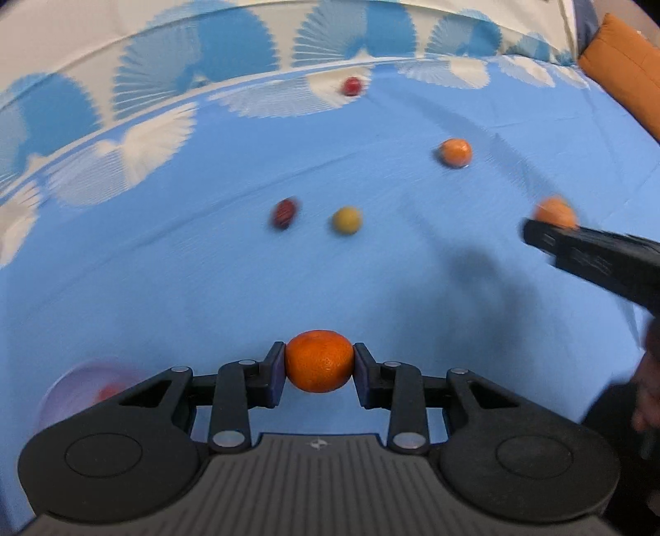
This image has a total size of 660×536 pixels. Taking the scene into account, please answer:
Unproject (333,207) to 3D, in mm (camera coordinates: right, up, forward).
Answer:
(12, 66, 296)

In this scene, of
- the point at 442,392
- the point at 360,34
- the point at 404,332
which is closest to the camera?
the point at 442,392

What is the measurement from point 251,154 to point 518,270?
1.049ft

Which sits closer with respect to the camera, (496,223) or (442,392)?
(442,392)

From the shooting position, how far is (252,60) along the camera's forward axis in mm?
395

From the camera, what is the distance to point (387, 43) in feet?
1.495

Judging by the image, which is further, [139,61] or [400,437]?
[139,61]

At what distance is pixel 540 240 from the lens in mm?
156

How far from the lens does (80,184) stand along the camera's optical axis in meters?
0.334

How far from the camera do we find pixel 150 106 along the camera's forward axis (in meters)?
0.368

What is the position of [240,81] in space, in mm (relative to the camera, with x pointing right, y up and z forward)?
(-130, 311, 409)

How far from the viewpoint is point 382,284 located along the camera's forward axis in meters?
0.253

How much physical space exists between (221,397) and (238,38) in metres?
0.499

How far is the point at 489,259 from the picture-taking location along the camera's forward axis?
0.259m

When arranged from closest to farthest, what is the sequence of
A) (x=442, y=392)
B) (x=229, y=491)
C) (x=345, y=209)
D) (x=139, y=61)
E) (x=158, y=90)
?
(x=229, y=491) < (x=442, y=392) < (x=345, y=209) < (x=139, y=61) < (x=158, y=90)

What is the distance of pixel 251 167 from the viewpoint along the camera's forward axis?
12.97 inches

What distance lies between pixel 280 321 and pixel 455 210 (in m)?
0.205

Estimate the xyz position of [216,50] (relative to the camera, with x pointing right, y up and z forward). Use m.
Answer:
(-0.161, 0.344, 0.357)

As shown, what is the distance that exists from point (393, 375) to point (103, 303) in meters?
0.286

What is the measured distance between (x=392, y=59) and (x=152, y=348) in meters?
0.599

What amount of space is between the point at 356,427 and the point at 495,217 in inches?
9.83

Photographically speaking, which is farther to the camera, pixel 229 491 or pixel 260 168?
pixel 260 168

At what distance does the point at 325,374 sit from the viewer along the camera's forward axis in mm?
123
